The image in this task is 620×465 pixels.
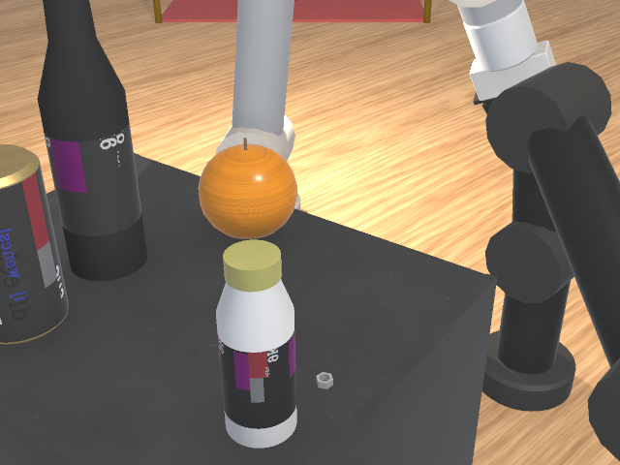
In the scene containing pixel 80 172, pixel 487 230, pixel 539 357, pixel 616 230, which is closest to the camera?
pixel 80 172

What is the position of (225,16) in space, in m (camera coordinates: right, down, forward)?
(-0.231, -0.587, 2.122)

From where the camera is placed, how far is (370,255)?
24.44 inches

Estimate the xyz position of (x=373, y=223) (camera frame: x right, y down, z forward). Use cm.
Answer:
(9.4, -1.4, 115.4)

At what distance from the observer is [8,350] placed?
0.522m

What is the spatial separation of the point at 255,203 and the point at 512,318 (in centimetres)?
32.9

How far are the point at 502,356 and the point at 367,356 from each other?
0.354m

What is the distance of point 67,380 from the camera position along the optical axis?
49.5 cm

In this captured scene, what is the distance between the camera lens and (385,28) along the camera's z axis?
2040 millimetres

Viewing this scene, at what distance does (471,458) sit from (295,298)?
24.2 cm

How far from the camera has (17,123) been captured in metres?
1.502

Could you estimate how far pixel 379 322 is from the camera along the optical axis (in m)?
0.545

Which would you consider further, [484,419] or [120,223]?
[484,419]

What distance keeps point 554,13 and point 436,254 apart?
1349 millimetres

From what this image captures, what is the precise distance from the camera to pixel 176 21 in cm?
210.9

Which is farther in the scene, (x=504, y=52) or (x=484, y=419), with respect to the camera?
(x=504, y=52)

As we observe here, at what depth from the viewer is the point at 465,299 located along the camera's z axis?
56.6cm
